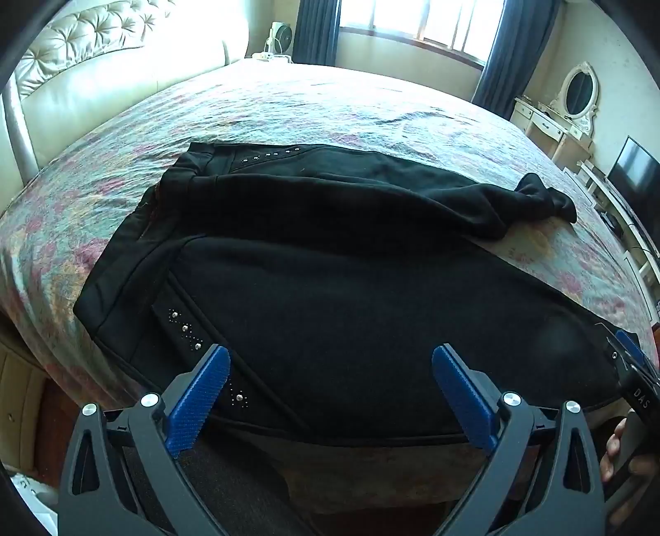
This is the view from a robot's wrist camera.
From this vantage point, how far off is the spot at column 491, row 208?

23.6 centimetres

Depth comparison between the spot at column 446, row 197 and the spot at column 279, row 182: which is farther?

the spot at column 446, row 197

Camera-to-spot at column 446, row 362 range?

9.5 centimetres

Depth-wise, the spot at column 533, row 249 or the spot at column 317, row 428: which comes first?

the spot at column 317, row 428

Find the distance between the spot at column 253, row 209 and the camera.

21.5 centimetres

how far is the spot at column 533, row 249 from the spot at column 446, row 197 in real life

13.8 centimetres

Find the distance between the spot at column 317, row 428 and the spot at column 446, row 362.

7.9 centimetres

